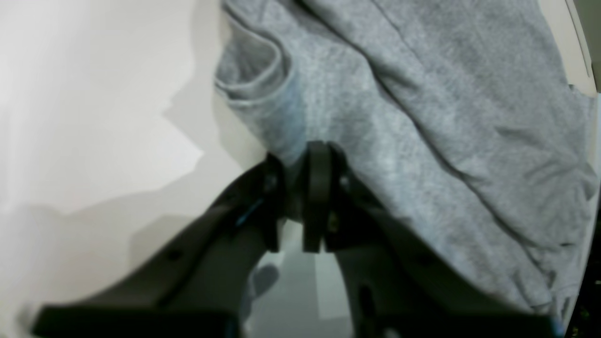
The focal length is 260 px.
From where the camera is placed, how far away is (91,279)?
9.6cm

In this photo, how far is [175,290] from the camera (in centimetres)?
5.2
